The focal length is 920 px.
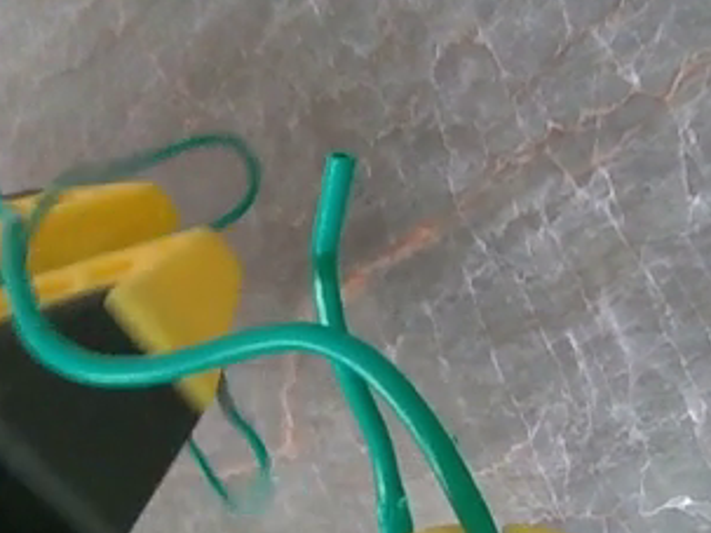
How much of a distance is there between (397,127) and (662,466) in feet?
0.39

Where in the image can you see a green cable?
(329, 233)

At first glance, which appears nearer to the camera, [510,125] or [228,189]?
[510,125]

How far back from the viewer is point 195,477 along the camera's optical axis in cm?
37.0

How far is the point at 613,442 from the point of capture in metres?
0.21

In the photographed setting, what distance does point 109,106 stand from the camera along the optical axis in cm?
40.0

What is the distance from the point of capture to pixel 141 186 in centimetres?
27.2

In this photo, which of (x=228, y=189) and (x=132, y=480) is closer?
(x=132, y=480)

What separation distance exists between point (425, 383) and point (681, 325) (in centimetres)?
8.6

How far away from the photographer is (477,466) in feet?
0.81

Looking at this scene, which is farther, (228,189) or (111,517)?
(228,189)

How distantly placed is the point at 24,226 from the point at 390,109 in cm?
10.2

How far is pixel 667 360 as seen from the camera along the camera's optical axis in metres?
0.20

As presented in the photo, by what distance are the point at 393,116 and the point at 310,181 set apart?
0.145ft

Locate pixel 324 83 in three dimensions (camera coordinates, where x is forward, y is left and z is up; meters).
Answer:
(0.283, 0.009, 0.056)

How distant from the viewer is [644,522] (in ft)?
0.68

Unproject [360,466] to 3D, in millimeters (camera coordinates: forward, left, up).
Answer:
(288, -2, -61)

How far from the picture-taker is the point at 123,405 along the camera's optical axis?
0.20 meters
